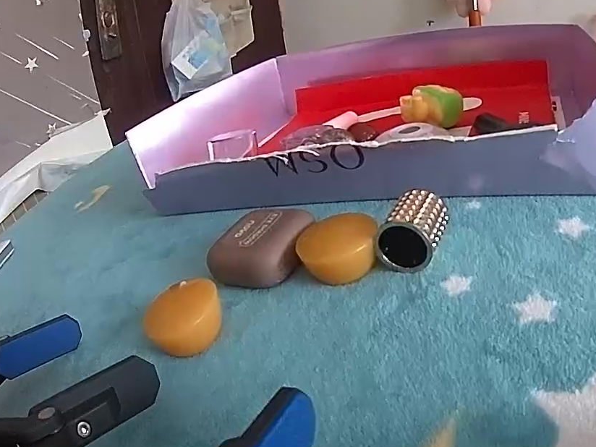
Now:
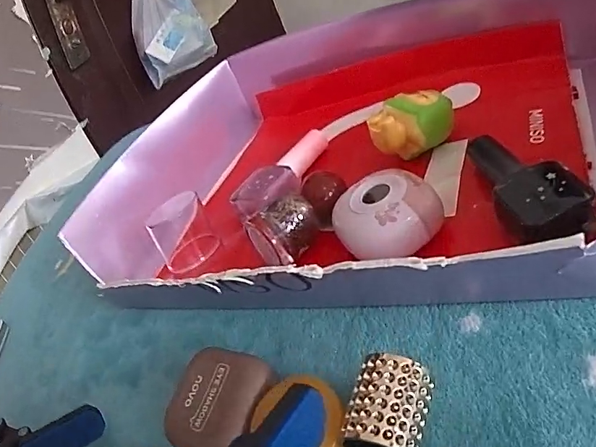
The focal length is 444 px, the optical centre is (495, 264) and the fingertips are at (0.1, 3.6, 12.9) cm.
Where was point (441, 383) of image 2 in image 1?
[450, 231]
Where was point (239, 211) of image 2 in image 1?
[291, 142]
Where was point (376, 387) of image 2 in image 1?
[411, 201]
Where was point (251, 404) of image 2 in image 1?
[296, 234]
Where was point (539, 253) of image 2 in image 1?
[527, 133]
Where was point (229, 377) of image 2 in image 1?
[280, 218]
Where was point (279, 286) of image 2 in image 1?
[336, 162]
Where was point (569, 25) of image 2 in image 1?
[554, 66]
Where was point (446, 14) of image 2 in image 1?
[457, 50]
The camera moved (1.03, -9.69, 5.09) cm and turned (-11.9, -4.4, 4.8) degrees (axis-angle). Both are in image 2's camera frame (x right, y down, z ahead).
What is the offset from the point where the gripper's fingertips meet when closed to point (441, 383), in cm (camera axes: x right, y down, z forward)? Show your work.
Match in image 1: (450, 231)
Lens distortion: small
Without the rotation = (450, 231) rotated by (11.9, 4.4, -4.8) degrees = (477, 139)
Shift in y = 139 − 383 = -244 px
Pixels from centre = 139 − 264 = -125 px
Depth = (focal length × move down − pixels from centre × move ahead) ÷ shift = (444 × (-9.69) − (-125) × 5.09) ÷ (-244) = (-4302.36 − (-636.25)) ÷ (-244) = -3666.11 ÷ (-244) = 15.0 cm
Right of the camera = (x − centre x) × depth ÷ focal length = (441 − 495) × 15.0 ÷ 444 = -1.8 cm
Down from the camera = (y − centre y) × depth ÷ focal length = (383 − 264) × 15.0 ÷ 444 = 4.0 cm
Offset = (right, down, depth) − fingertips = (-1.8, 4.0, 15.0) − (0.1, 3.6, 12.9) = (-1.9, 0.4, 2.1) cm
Is that point where the fingertips would close? no
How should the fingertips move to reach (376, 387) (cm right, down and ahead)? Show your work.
Match in image 1: (411, 201)
Lens distortion: small
Without the rotation = (411, 201) rotated by (11.9, 4.4, -4.8) degrees = (433, 110)
Shift in y = 110 − 387 = -277 px
Pixels from centre = 110 − 264 = -154 px
Depth = (focal length × move down − pixels from centre × move ahead) ÷ shift = (444 × (-9.69) − (-154) × 5.09) ÷ (-277) = (-4302.36 − (-783.86)) ÷ (-277) = -3518.5 ÷ (-277) = 12.7 cm
Right of the camera ≈ -3.6 cm
Down from the camera ≈ 3.7 cm
Offset = (right, down, depth) − fingertips = (-3.6, 3.7, 12.7) − (0.1, 3.6, 12.9) = (-3.7, 0.1, -0.2) cm
Is that point where the fingertips would close? maybe
